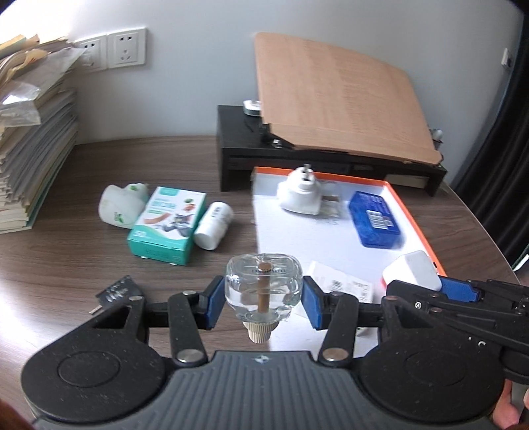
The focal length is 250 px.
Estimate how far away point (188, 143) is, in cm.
46.6
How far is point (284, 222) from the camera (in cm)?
33.8
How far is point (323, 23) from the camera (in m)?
0.372
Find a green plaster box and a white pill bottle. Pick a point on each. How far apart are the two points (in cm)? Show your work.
Green plaster box: pixel (160, 235), depth ≈ 25.5 cm
White pill bottle: pixel (210, 232), depth ≈ 27.3 cm
Difference in the image plane ≈ 5.3 cm
Depth difference = 27.3 − 25.5 = 1.8 cm
Distance = √(difference in the image plane² + depth difference²) = √(5.3² + 1.8²) = 5.6 cm
